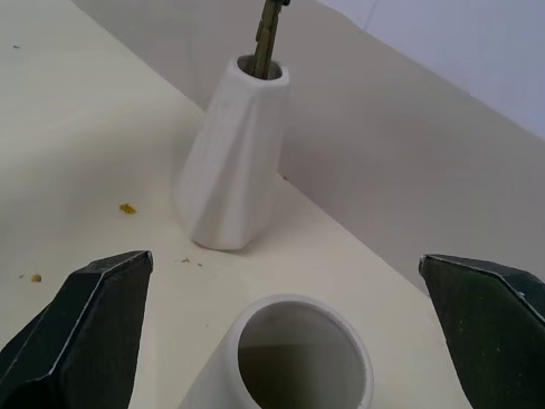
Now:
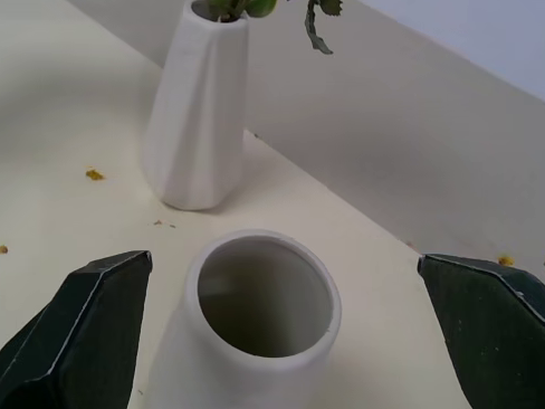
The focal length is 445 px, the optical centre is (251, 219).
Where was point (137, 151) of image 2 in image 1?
[169, 187]
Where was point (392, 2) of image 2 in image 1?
[422, 50]
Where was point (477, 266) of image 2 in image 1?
on the gripper
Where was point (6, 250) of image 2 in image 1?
[39, 279]
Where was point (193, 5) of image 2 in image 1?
[239, 60]
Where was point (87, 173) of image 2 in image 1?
[121, 207]
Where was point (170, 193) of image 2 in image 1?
[199, 233]
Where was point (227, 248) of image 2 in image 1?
[265, 312]
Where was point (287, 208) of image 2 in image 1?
[312, 252]
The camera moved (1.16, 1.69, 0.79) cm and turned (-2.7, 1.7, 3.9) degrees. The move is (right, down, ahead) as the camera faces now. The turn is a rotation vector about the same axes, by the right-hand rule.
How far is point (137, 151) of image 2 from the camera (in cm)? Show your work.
Same point in image 1: (169, 187)
Lens distortion: small
Without the rotation = (169, 187) rotated by (2.7, -1.7, -3.9) degrees = (152, 172)
Shift in y = 172 − 151 = 21 px
Pixels from centre = 172 − 219 = -47 px
Depth = (focal length × move down − pixels from centre × move ahead) ÷ shift = (445 × 1.69 − (-47) × 0.79) ÷ 21 = (752.05 − (-37.13)) ÷ 21 = 789.18 ÷ 21 = 37.6 cm
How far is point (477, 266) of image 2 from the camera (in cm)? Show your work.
Same point in image 1: it moves with the camera, so can't triangulate
Estimated depth ≈ 8.4 cm
